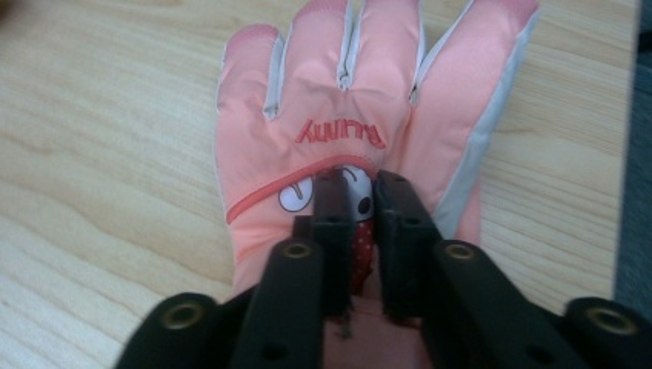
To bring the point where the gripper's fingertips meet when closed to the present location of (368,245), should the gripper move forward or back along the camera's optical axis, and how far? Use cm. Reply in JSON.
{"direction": "back", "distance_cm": 1.7}

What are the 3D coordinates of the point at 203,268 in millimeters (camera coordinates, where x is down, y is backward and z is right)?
(31, -123, -45)

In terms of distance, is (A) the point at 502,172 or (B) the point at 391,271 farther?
(A) the point at 502,172

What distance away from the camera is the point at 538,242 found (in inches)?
5.21

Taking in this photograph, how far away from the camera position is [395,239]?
0.077m

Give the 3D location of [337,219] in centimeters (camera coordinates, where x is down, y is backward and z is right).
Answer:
(0.8, -7.9, 0.3)

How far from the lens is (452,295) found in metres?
0.062

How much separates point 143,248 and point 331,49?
10.1cm

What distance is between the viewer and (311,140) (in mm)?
107

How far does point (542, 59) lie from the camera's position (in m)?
0.166

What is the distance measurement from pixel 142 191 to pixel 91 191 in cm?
2.0

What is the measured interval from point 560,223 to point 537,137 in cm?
4.0

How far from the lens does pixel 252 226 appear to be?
0.103 m

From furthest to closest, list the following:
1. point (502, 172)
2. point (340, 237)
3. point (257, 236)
1. point (502, 172)
2. point (257, 236)
3. point (340, 237)

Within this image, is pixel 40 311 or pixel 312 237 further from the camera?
pixel 40 311

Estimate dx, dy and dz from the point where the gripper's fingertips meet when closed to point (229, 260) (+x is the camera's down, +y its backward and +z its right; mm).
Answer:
(19, -9, -44)

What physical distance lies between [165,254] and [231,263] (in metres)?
0.027

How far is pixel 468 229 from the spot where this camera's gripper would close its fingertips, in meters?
0.042

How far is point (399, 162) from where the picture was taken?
0.113 meters

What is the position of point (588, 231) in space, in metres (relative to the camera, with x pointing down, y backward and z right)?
(0.019, -0.135, 0.107)

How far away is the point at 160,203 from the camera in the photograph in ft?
0.428

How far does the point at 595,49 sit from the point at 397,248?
175 mm

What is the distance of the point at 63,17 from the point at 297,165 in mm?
151

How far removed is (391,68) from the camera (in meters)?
0.116

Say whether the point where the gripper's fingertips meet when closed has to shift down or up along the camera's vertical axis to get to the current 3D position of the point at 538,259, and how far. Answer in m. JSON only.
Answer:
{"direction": "down", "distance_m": 0.021}

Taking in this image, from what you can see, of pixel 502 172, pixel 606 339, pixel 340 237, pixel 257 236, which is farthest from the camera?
pixel 502 172

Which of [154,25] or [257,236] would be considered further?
[154,25]
